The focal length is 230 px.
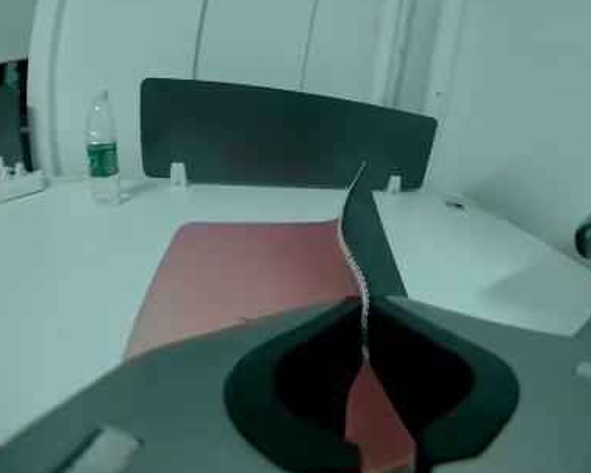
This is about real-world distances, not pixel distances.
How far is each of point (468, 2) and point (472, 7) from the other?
2.7cm

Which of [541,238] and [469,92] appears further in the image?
[469,92]

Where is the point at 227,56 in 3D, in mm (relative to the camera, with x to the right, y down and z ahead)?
(-210, -462, 529)

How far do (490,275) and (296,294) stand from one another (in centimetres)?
34.3

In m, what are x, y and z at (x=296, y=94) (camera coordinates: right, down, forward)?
(-0.012, -0.328, 0.493)

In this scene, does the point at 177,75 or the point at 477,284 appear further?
the point at 177,75

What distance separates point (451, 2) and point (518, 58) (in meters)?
0.296

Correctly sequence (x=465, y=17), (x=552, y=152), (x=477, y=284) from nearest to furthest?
(x=477, y=284)
(x=552, y=152)
(x=465, y=17)

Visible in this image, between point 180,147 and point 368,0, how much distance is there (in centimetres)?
66.7

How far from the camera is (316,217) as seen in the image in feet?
1.639

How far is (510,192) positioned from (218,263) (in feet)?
2.675

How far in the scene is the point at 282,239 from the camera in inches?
16.59

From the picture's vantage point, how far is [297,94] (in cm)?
49.3

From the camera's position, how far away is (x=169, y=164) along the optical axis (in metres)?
0.557

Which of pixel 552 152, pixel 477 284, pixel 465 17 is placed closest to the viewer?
pixel 477 284

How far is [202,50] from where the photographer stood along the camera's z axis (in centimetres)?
51.2

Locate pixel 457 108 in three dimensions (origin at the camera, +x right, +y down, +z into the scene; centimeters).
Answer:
(56.3, -45.1, 62.1)

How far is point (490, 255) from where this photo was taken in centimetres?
38.8

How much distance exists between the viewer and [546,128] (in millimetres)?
376

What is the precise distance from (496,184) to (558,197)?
0.215 metres

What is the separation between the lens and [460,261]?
1.239 feet

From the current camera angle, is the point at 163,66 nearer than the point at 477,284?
No

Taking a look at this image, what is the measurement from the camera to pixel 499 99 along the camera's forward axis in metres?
0.494
